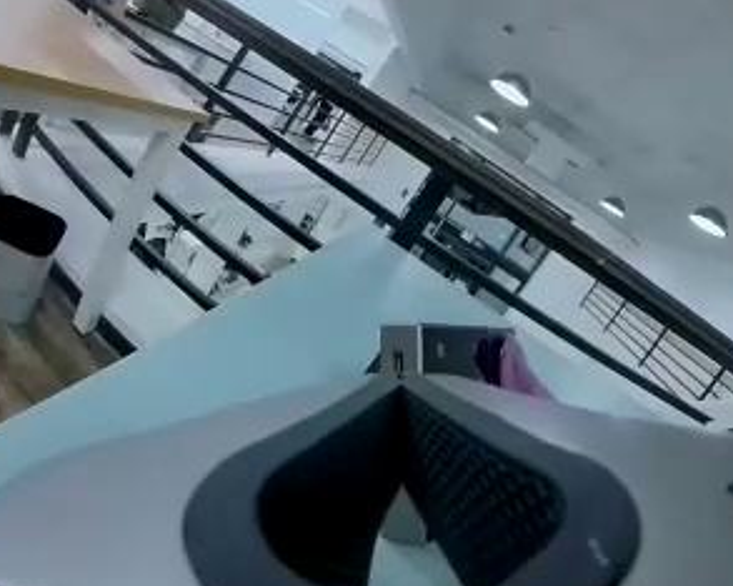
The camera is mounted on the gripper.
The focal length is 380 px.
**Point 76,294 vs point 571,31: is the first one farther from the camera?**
No.

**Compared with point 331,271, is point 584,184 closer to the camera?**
No.

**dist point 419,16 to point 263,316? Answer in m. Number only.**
4.78

